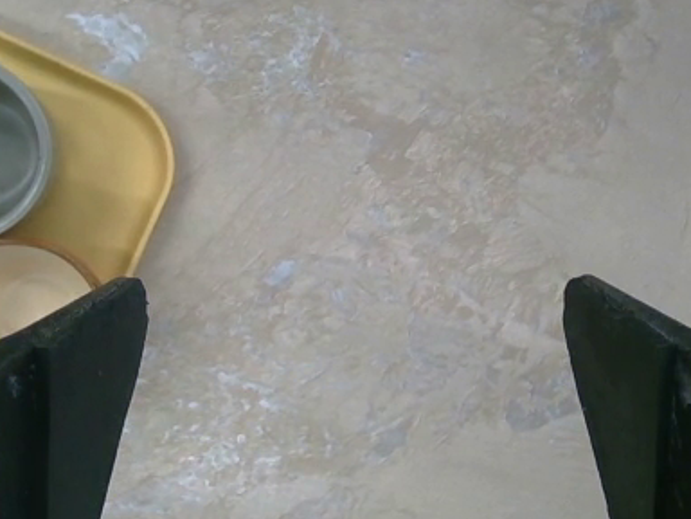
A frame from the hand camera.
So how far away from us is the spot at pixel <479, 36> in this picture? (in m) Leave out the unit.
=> 0.337
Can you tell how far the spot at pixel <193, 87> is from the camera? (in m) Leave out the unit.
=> 0.308
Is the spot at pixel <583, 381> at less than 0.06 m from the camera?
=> Nope.
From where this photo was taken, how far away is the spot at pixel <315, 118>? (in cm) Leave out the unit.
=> 32.2
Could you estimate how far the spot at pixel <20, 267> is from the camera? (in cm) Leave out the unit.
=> 24.7
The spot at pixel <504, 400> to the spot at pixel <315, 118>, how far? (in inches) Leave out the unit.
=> 6.7
